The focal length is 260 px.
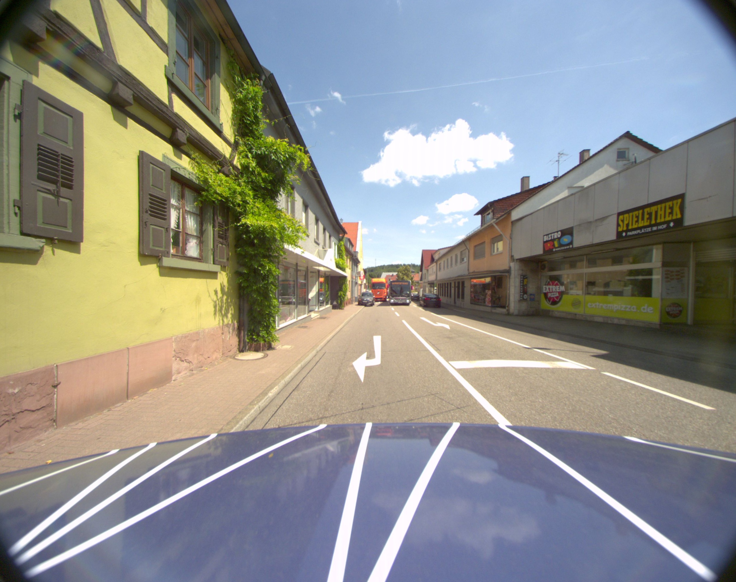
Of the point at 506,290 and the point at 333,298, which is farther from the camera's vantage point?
the point at 333,298

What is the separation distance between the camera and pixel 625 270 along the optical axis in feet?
35.4

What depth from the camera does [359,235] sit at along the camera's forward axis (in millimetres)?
44533

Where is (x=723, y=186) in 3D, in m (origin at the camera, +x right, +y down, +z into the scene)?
(9.30, -2.81, 6.80)

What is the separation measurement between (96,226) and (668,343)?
43.8 ft

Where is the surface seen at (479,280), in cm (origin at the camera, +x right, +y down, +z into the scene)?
(1014, -124, 2376)

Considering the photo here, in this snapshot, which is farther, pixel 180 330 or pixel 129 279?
pixel 180 330

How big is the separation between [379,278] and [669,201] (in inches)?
1479

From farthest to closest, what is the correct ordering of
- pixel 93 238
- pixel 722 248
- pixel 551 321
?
1. pixel 551 321
2. pixel 722 248
3. pixel 93 238

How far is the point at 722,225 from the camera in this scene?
687 cm

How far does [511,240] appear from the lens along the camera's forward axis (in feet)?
55.6

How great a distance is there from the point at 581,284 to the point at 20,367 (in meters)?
17.8

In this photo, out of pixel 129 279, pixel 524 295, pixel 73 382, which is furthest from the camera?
pixel 524 295

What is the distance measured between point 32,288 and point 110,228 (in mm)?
1006

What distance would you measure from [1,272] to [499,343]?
32.0 feet

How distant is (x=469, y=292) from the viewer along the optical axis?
24.6 m

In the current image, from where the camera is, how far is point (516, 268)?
53.9 ft

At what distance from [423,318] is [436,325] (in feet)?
9.94

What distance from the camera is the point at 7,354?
2339 millimetres

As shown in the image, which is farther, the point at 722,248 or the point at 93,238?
the point at 722,248

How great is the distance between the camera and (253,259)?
18.7ft

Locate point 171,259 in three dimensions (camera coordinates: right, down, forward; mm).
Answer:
(-3431, -597, 4492)

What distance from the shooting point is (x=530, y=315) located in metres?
16.4
